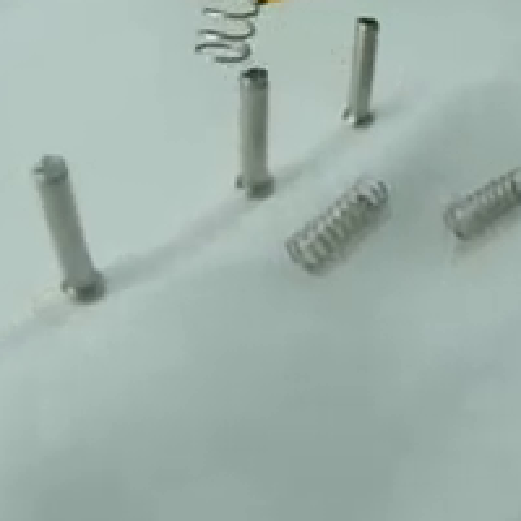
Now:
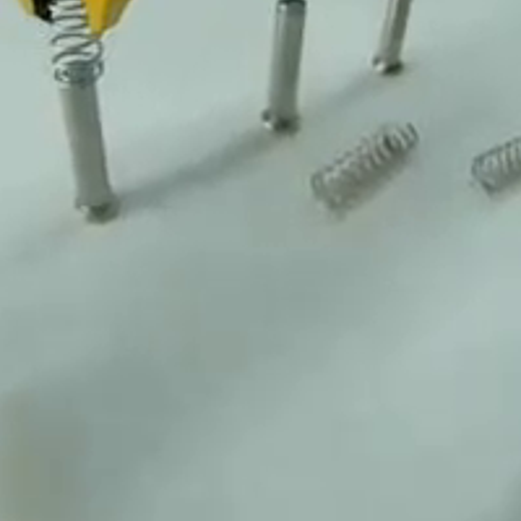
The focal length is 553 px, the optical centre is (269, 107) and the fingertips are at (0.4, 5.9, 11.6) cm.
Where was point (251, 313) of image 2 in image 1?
[235, 382]
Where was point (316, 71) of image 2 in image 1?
[285, 134]
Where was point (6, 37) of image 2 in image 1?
out of view
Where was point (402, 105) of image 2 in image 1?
[373, 158]
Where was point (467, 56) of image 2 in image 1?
[437, 98]
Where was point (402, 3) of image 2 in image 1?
[367, 57]
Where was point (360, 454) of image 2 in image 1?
[351, 505]
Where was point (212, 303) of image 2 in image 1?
[197, 375]
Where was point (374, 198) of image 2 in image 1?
[349, 257]
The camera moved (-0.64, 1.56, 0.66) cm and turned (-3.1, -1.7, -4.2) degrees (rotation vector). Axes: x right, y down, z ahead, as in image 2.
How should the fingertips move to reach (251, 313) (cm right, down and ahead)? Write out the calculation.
Same point in image 1: (235, 382)
Lens distortion: too large to triangulate
Depth ≈ 16.2 cm
Right of the camera ≈ -0.6 cm
Down from the camera ≈ 6.4 cm
Offset = (right, down, depth) - fingertips = (-0.6, 6.4, 16.2) - (0.4, 5.9, 11.6) = (-1.0, 0.5, 4.6) cm
If I closed now, would that point be between the fingertips? no
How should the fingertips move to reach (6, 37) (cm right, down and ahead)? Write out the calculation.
Same point in image 1: out of view, so can't triangulate
Depth ≈ 30.0 cm
Right of the camera ≈ -15.6 cm
Down from the camera ≈ -4.1 cm
Offset = (right, down, depth) - fingertips = (-15.6, -4.1, 30.0) - (0.4, 5.9, 11.6) = (-16.0, -10.0, 18.4) cm
If I closed now, would that point be between the fingertips? no
